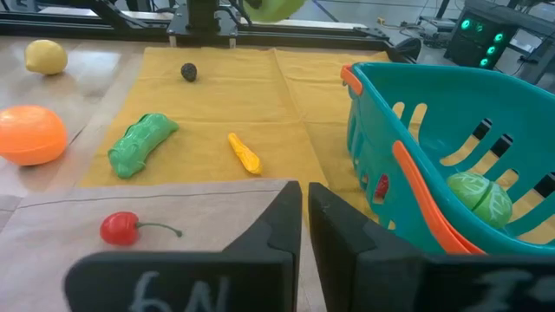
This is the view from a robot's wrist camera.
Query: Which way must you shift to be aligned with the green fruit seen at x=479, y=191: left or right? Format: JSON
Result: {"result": "right"}
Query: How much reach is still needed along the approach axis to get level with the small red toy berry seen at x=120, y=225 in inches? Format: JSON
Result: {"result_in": 2.9}
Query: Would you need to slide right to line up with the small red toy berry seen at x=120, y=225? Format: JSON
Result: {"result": false}
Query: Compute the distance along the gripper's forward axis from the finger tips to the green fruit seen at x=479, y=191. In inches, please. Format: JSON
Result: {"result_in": 4.3}
